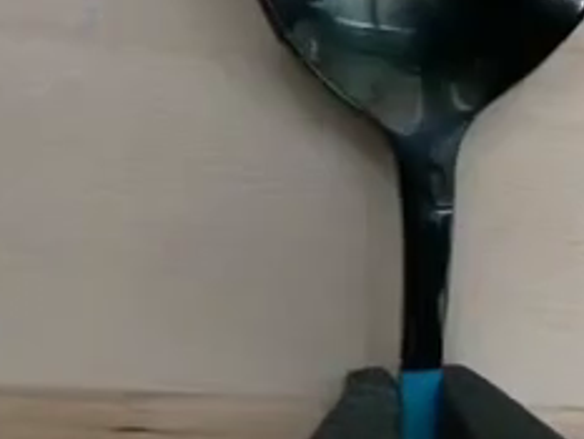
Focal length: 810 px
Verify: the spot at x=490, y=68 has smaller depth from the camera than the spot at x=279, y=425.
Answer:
Yes
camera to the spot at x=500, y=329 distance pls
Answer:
10.5 cm
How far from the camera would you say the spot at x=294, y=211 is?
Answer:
9.7 cm
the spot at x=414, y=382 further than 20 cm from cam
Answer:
No
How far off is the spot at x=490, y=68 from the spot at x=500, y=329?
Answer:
3.6 cm
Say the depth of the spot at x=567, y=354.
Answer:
10.7 cm
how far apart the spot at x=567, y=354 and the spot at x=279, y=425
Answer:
4.0 cm
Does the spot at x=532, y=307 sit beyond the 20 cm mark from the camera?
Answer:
No
